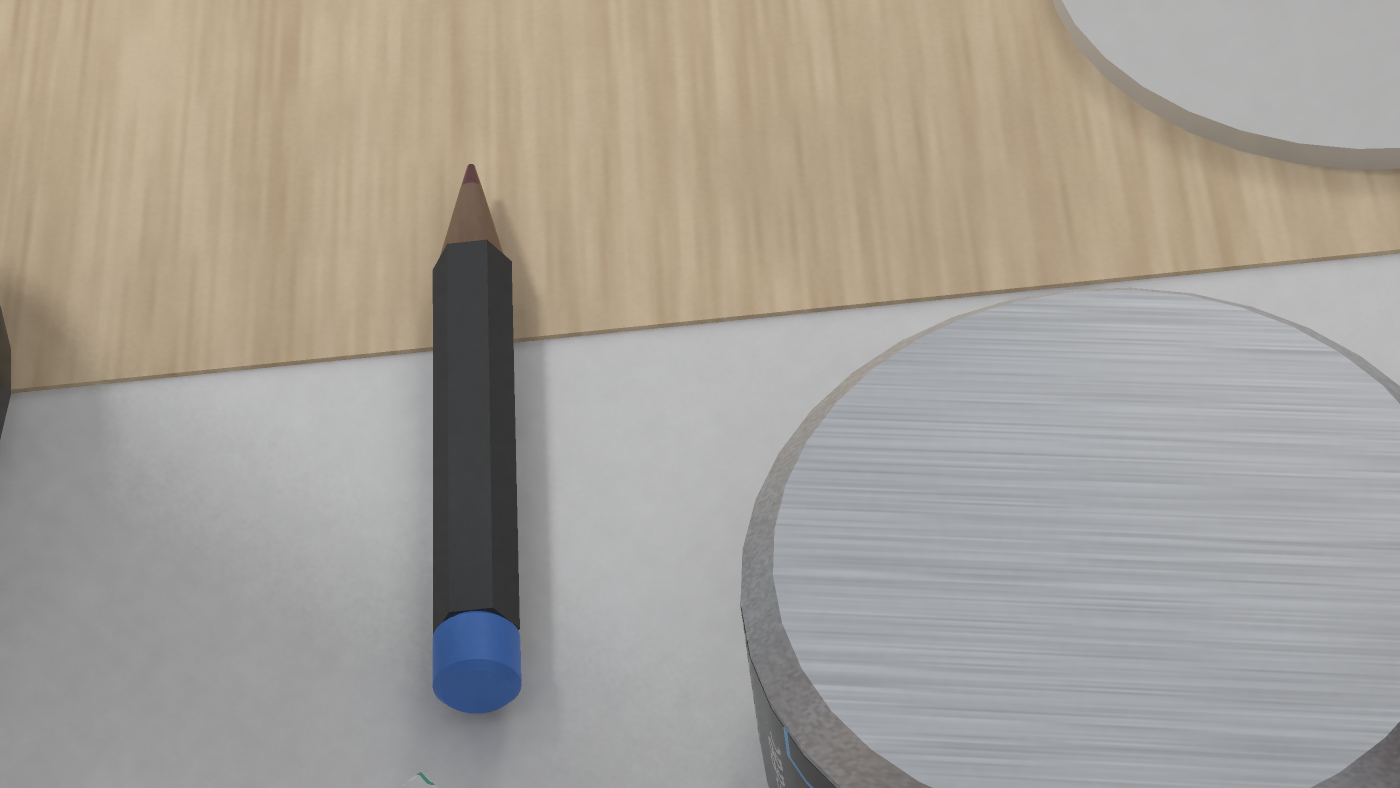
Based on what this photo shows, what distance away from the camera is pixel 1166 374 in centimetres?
38.7

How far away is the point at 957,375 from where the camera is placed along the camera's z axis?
39.0cm

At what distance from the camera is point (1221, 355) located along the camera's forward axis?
0.388 m

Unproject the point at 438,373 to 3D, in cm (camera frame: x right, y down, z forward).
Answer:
(-3.4, -0.3, 43.4)

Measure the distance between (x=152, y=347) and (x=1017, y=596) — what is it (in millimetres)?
142

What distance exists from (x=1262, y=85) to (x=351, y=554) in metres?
0.142

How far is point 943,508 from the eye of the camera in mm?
377

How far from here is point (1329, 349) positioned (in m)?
0.387

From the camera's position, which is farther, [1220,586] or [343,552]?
[343,552]

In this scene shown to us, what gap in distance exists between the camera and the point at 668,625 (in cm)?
41.4

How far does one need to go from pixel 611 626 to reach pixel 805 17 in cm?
11.1

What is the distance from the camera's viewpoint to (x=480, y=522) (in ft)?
1.356

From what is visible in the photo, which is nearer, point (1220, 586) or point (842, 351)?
point (1220, 586)

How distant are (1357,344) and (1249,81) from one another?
1.83 inches

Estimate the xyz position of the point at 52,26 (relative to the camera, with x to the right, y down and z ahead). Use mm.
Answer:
(-97, -55, 497)

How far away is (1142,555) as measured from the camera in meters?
0.370

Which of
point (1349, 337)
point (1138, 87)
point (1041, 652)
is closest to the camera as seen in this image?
point (1041, 652)
